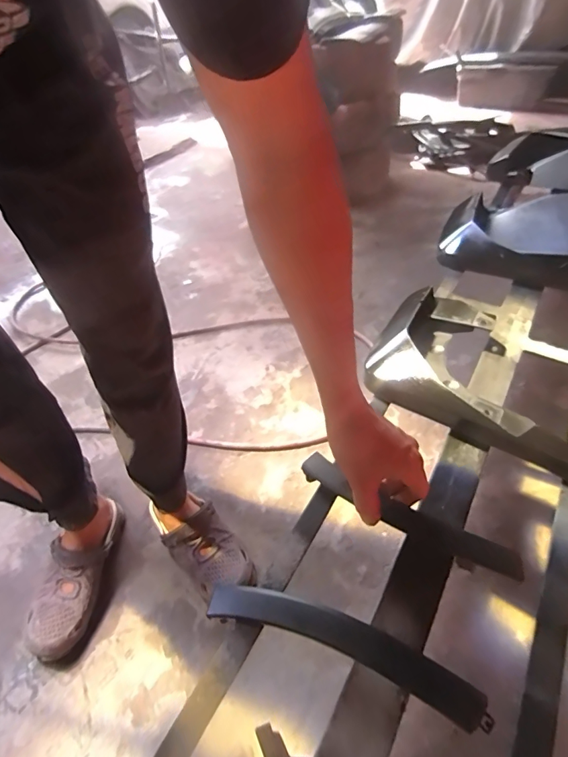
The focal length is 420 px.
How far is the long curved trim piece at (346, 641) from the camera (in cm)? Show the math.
Endpoints: (214, 594), (493, 720)
Physical size ~ 26.8 cm
Size in pixels = sqrt((493 - 214)**2 + (720 - 594)**2) = 306 px
Depth = focal length * physical size / size in pixels = 420 * 26.8 / 306 = 36.8 cm
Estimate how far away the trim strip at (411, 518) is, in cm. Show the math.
Endpoints: (303, 464), (523, 574)
Physical size ~ 26.8 cm
Size in pixels = sqrt((523 - 303)**2 + (574 - 464)**2) = 246 px
Depth = focal length * physical size / size in pixels = 420 * 26.8 / 246 = 45.8 cm
